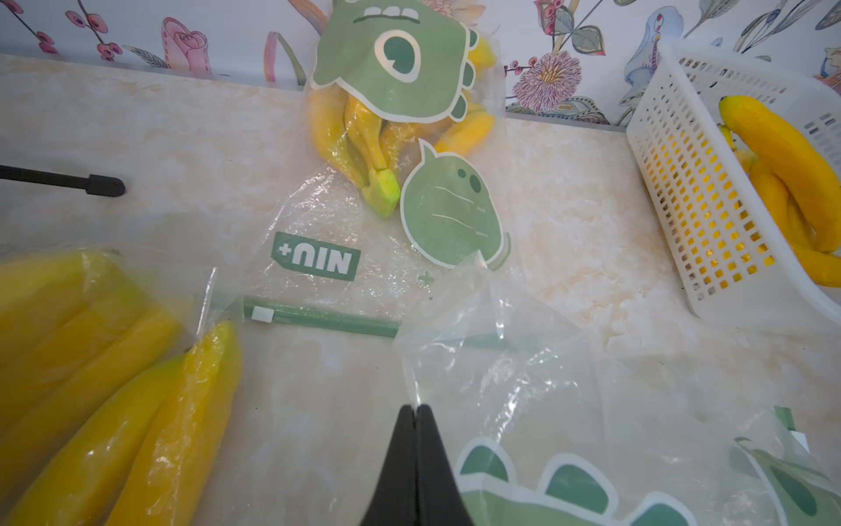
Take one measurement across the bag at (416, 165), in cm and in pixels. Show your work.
Real span ~ 27.1 cm
Opposite edges: (371, 317), (459, 22)
Span in the image = sqrt((459 - 371)**2 + (317 - 22)**2) = 308 px
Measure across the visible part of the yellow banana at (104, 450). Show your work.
Real span ~ 3.0 cm
Opposite edges: (79, 430), (128, 470)
Span in the image = sqrt((128 - 79)**2 + (470 - 430)**2) = 63 px
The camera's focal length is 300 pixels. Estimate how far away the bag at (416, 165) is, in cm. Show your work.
Depth = focal length * real span / span in the image = 300 * 27.1 / 308 = 26.4 cm
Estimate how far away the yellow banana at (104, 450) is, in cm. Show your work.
Depth = focal length * real span / span in the image = 300 * 3.0 / 63 = 14.3 cm
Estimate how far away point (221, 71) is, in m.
0.359
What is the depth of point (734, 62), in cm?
36.9
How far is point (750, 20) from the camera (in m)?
0.355
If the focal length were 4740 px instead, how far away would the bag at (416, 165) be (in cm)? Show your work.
Depth = focal length * real span / span in the image = 4740 * 27.1 / 308 = 417.1 cm
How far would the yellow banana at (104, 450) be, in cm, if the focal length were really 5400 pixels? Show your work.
Depth = focal length * real span / span in the image = 5400 * 3.0 / 63 = 257.1 cm
